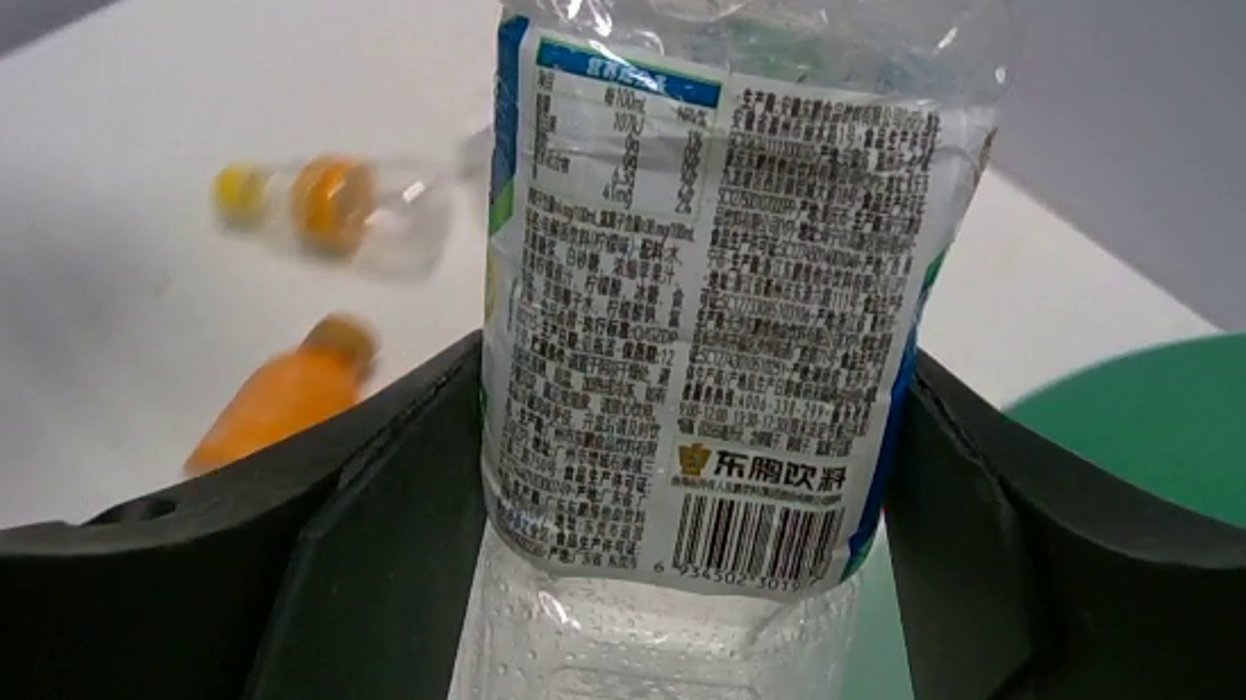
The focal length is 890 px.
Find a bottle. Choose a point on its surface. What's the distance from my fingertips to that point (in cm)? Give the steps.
Where the fingertips would meet: at (690, 353), depth ≈ 14.9 cm
Bottle: at (660, 485), depth ≈ 11.5 cm
Ahead = object depth - fingertip depth = 11.5 - 14.9 = -3.4 cm
Right of the fingertips ≈ -0.2 cm
Down from the fingertips ≈ 1.3 cm
Distance = sqrt(ahead^2 + right^2 + down^2) = sqrt((-3.4)^2 + (-0.2)^2 + 1.3^2) = 3.6 cm
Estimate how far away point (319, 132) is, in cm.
65.6
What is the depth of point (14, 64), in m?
0.660
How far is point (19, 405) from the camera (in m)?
0.528
